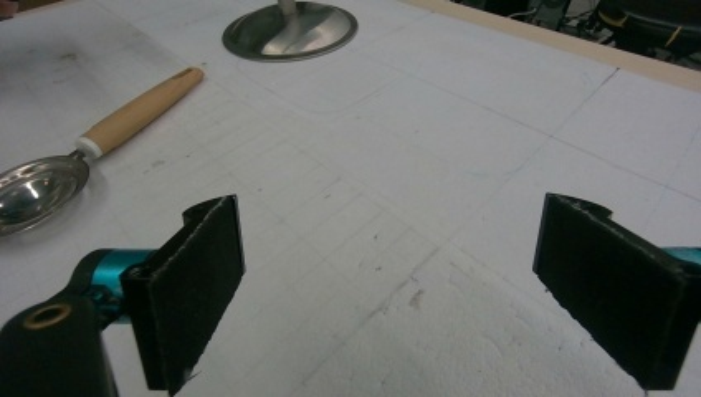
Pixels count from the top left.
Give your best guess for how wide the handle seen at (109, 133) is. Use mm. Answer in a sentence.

The estimated width of the handle seen at (109, 133) is 22 millimetres.

